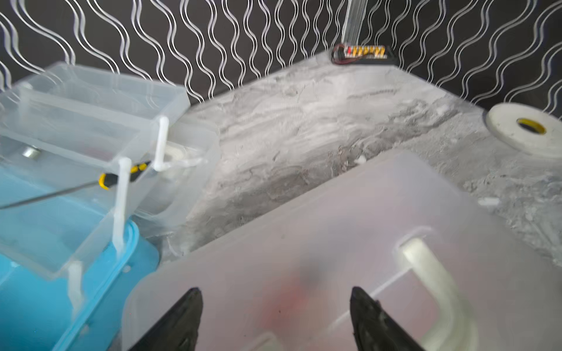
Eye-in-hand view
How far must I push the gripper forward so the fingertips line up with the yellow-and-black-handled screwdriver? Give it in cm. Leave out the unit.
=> 12.3
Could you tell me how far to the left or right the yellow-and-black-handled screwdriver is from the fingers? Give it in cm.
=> left by 18.7
